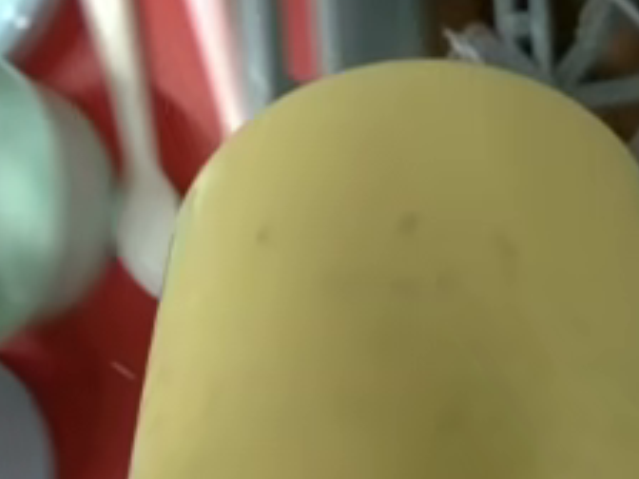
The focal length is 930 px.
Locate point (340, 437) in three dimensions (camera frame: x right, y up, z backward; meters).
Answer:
(0.002, -0.017, -0.077)

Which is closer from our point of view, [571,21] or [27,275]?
[571,21]

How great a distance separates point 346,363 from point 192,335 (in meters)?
0.019

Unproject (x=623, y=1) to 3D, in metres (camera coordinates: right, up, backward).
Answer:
(0.094, 0.074, -0.278)

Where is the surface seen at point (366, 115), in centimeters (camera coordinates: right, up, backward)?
(0.5, 1.3, -9.8)

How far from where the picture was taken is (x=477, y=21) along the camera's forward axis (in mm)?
318

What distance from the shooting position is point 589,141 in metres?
0.104

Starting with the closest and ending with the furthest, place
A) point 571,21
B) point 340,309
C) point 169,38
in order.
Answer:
point 340,309
point 571,21
point 169,38

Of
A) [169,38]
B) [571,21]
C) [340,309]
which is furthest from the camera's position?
[169,38]

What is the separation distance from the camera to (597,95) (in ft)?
0.949

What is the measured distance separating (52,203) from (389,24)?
155mm

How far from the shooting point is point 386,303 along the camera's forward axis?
0.084 m

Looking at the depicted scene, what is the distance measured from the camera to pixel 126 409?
1.279ft

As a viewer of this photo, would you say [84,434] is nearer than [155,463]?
No

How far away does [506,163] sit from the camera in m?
0.095

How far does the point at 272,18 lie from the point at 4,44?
0.684 ft

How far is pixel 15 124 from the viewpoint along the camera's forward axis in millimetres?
411

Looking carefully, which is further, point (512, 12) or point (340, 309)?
point (512, 12)

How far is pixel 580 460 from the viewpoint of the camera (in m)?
0.077

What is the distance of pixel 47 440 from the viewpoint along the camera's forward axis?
0.407 meters

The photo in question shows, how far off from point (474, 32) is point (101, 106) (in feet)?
0.544

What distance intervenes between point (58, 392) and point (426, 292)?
35.1 centimetres

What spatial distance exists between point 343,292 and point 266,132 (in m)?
0.026
